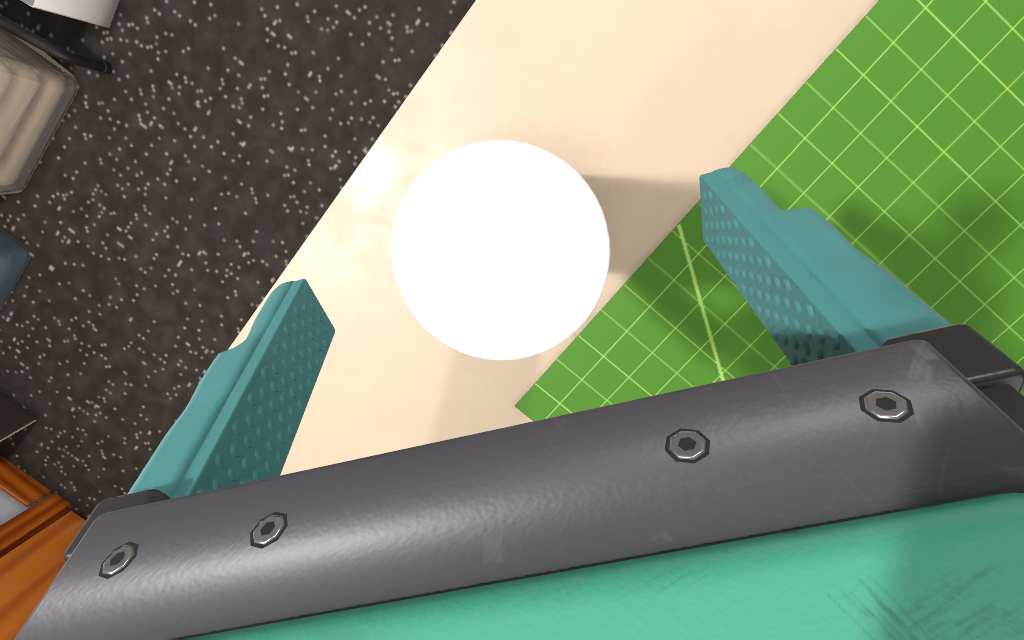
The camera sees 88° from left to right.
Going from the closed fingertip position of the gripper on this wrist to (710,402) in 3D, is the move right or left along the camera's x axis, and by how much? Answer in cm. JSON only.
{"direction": "right", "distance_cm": 2.6}

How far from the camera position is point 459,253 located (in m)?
0.15

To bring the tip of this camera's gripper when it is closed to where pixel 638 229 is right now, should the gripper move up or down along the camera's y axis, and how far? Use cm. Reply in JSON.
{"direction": "up", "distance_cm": 4.8}

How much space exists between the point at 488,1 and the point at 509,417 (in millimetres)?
299

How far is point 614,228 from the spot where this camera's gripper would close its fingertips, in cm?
25.1

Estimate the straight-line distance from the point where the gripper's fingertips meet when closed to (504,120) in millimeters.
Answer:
254

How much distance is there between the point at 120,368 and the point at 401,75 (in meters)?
1.09

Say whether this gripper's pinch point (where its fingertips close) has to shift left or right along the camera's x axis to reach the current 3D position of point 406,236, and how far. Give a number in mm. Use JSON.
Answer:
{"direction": "left", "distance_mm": 26}

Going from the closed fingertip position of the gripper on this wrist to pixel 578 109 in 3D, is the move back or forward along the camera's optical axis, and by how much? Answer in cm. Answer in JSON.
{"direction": "forward", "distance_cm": 21.8}

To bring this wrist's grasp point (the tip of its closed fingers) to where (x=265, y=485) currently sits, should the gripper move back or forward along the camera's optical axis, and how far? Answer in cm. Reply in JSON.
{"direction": "back", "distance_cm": 8.1}

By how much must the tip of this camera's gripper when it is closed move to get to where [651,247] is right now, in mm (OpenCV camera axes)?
(104, -35, 236)

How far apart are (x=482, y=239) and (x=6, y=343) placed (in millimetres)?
1907

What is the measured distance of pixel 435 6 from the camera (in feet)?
3.93

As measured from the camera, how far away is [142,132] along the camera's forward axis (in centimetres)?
130.7

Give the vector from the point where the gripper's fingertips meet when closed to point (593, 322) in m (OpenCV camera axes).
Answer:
(0.064, 0.019, 0.249)

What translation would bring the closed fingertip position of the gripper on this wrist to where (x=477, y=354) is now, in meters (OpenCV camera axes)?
(-0.007, 0.027, 0.000)

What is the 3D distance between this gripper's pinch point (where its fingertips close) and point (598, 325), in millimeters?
260

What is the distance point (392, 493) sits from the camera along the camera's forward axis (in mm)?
64

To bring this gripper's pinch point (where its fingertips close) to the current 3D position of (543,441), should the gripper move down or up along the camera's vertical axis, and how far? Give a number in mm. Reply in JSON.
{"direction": "down", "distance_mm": 32}

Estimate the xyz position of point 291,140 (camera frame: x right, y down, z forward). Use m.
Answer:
(-0.531, -0.432, 1.288)
